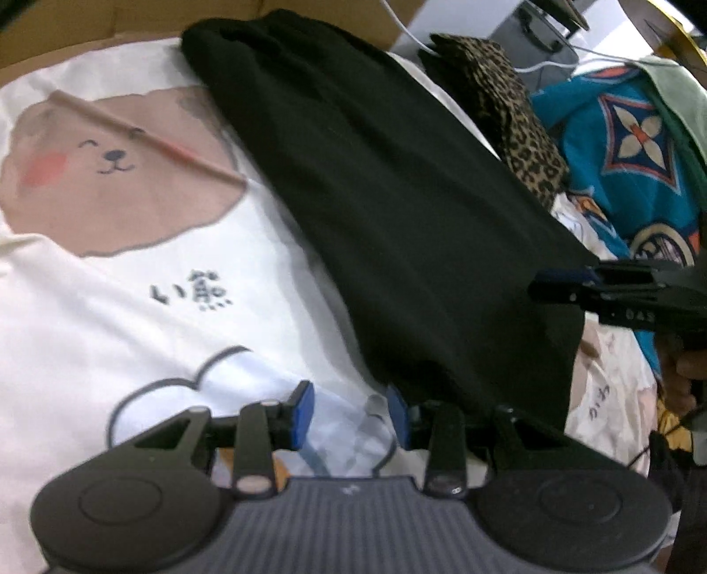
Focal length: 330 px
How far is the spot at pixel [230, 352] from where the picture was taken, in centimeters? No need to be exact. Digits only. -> 15
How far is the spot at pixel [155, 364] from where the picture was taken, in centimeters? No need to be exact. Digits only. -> 13
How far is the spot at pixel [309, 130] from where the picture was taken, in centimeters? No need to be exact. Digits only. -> 21
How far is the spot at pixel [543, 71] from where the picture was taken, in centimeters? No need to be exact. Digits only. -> 55
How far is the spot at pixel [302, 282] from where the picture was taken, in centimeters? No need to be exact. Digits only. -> 19
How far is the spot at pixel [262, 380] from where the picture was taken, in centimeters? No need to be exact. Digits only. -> 15
